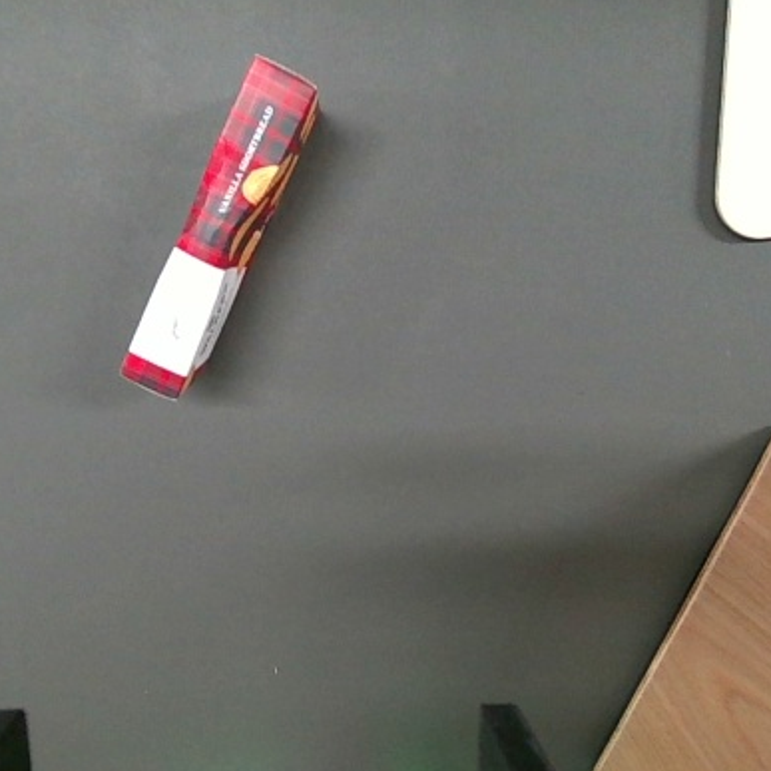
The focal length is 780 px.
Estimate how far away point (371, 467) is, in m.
0.623
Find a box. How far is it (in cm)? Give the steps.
Position in the image: (250, 170)
Opposite edges: (150, 388), (292, 72)
Span in the image = √((292 - 150)² + (388 - 72)²) = 346 px
Physical span ≈ 21.7 cm
Depth = focal length · physical span / span in the image = 780 · 21.7 / 346 = 48.9 cm
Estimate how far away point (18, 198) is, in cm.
56.3
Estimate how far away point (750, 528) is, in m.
0.605
